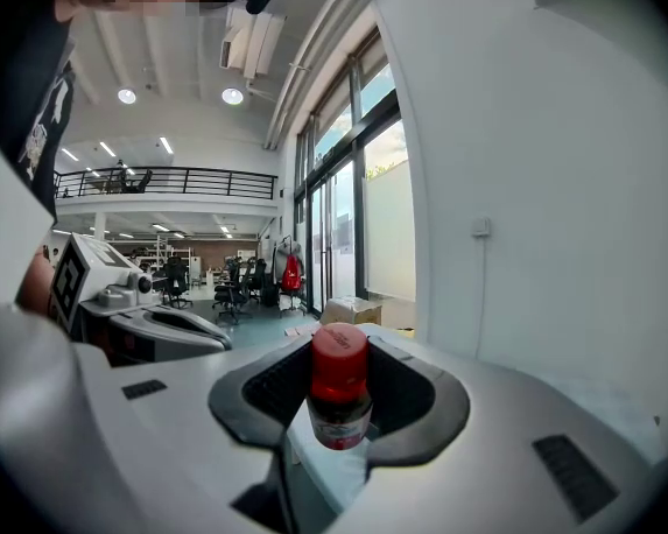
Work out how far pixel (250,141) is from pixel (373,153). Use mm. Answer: ~4872 mm.
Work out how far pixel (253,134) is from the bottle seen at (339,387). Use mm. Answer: ~6625 mm.
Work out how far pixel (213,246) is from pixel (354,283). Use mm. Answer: ~5363 mm.
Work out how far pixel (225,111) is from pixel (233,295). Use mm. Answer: ~5779 mm.
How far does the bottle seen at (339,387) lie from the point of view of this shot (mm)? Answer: ~94 mm.
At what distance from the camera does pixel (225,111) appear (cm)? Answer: ~391.1 cm.
